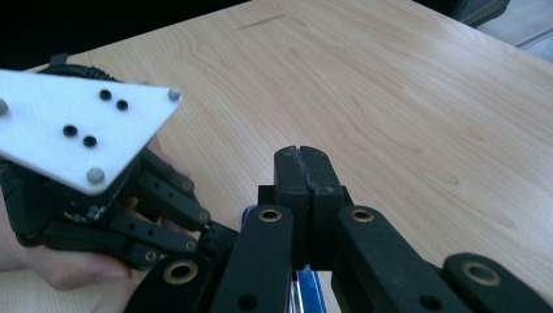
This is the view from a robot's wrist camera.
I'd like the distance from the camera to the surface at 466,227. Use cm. 22.2
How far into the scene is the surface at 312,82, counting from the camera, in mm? 338
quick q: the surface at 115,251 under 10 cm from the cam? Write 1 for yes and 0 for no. 0
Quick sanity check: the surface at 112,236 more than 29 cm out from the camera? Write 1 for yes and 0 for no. 0
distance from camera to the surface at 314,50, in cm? 38.1
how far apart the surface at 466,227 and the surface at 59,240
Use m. 0.270
